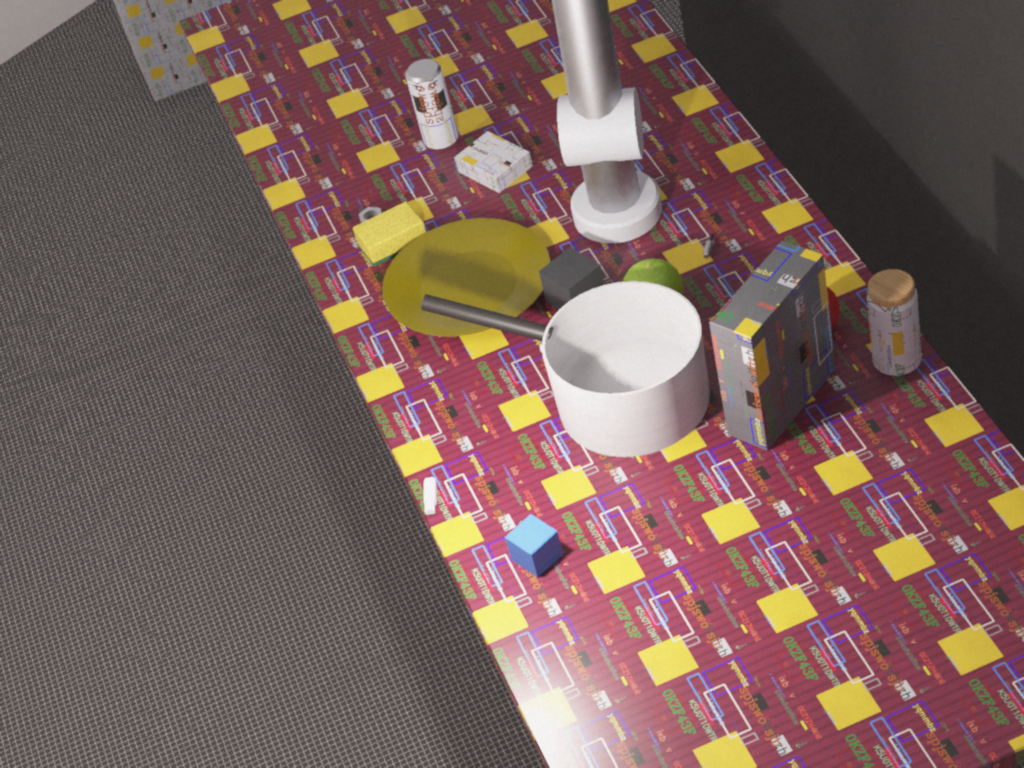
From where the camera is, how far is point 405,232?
296.7 centimetres

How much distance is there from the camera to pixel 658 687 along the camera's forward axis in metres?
2.39

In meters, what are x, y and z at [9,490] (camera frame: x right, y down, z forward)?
(-0.917, 0.194, 3.846)

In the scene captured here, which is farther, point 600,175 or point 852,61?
point 852,61

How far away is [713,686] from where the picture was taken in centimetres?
237.3

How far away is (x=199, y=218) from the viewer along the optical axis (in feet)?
14.09

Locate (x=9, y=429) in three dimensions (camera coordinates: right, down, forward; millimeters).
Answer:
(-944, 85, 3960)

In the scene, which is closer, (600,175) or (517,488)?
(517,488)

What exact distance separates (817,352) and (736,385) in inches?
5.35

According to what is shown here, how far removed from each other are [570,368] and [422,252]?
1.126 ft

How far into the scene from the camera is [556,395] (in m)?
2.64

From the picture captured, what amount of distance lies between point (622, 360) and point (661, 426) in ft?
0.57

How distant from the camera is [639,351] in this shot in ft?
9.05

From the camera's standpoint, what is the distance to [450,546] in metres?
2.59

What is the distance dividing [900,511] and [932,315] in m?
0.80

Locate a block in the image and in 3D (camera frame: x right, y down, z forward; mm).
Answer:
[534,545], at (27, 192, 2506)

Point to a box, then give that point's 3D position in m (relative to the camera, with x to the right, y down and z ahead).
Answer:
(493, 161), at (-0.027, -0.322, 3.047)

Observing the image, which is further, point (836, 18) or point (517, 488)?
point (836, 18)

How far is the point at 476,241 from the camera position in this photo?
116.62 inches
